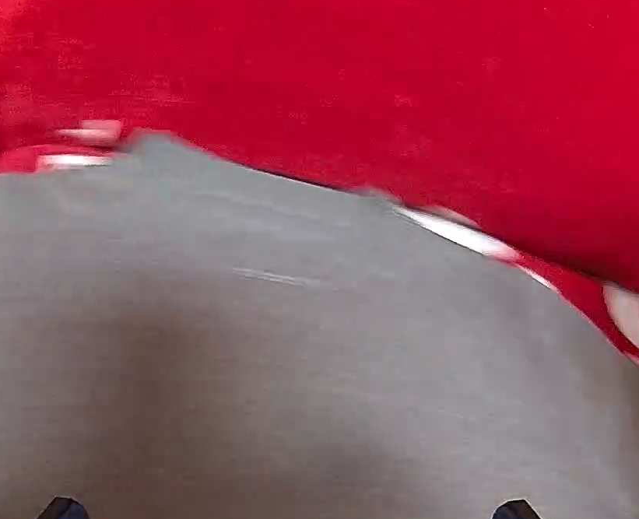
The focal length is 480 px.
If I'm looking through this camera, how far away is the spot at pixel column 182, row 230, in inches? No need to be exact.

9in.

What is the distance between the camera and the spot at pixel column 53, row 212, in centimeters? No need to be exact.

21cm.

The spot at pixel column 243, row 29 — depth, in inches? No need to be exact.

10in.

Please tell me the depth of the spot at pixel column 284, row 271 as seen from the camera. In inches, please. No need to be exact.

8in.

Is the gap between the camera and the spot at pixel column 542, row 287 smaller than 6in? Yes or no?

No.

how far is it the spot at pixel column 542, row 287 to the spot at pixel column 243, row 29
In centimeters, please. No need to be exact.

23cm.

